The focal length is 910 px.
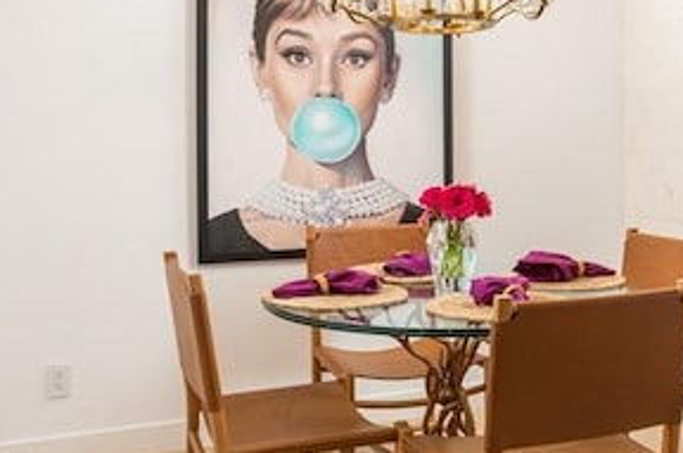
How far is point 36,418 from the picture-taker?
12.4 feet

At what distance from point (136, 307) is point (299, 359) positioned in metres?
0.71

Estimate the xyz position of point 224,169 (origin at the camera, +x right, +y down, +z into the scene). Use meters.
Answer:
(-0.47, -0.24, 3.86)

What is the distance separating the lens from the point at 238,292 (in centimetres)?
396

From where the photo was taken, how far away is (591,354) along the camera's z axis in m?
1.94

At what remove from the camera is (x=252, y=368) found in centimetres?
398

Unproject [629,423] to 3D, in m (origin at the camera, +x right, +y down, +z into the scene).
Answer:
(0.65, 0.44, 2.04)

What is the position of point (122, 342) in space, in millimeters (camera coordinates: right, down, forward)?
(-853, 451, 3835)

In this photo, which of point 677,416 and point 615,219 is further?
point 615,219

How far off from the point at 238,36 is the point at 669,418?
2.45 metres

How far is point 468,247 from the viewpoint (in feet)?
9.22

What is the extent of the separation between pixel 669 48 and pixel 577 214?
92 centimetres

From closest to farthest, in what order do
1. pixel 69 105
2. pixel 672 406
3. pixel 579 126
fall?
pixel 672 406, pixel 69 105, pixel 579 126

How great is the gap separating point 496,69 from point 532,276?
1618 mm

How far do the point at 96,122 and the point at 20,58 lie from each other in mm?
360

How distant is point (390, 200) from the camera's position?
4.07m

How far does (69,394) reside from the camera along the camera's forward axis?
3.80m

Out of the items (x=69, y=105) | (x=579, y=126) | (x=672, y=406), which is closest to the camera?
(x=672, y=406)

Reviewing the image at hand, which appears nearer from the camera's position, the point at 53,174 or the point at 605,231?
the point at 53,174

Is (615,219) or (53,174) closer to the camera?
(53,174)

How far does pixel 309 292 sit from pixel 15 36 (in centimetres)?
170

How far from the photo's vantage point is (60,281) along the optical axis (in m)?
3.75

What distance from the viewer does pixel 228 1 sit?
3804 millimetres
